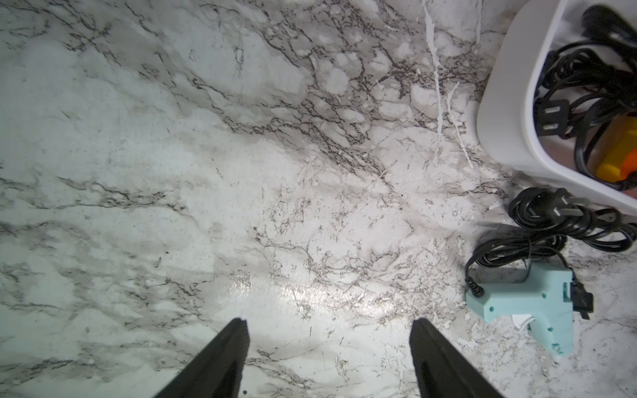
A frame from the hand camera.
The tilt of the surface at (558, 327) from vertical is 86°.
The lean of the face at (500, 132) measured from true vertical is 13°.
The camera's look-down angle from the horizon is 81°.
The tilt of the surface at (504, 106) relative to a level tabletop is 77°.
